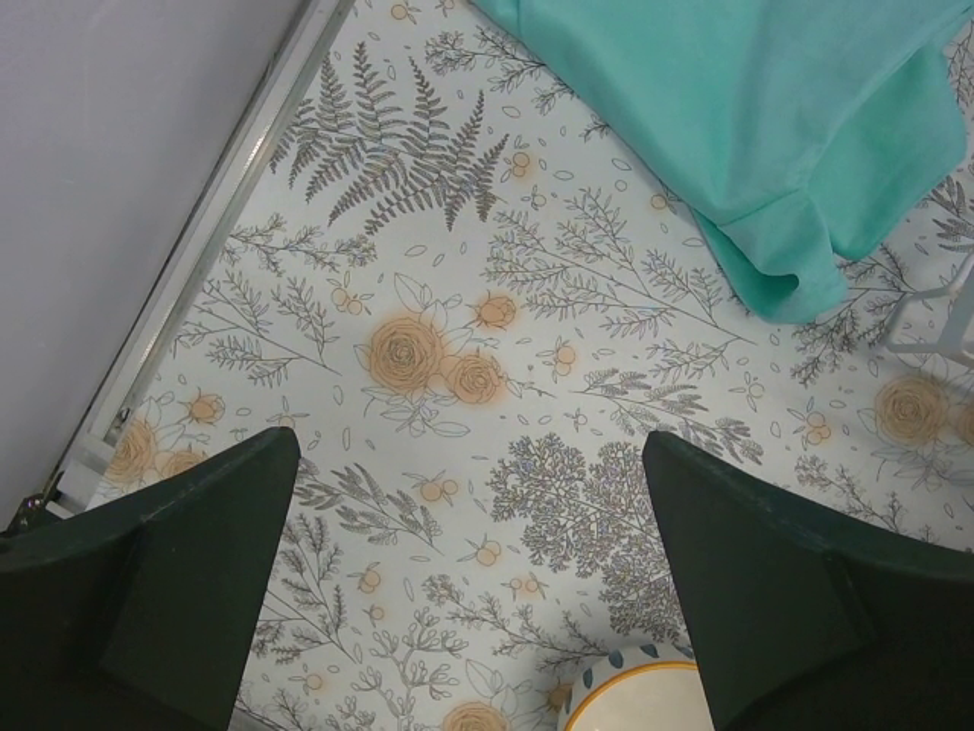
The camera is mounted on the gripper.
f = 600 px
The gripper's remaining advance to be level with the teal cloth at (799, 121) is 19 centimetres.
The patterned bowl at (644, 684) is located 20 centimetres from the end effector's fingertips.
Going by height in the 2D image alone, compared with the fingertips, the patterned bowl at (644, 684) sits lower.
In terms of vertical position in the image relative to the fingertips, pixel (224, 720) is further down.
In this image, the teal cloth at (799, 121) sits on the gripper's right.
